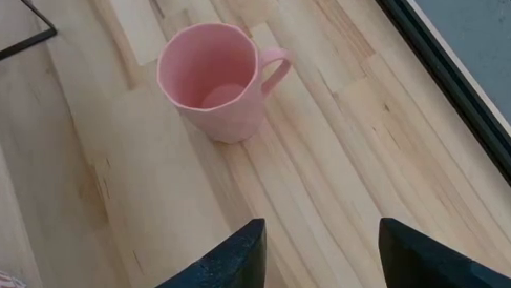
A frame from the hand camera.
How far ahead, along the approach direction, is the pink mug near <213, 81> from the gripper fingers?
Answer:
roughly 28.7 centimeters
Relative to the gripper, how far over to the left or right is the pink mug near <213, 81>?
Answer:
9.7 centimeters to the left
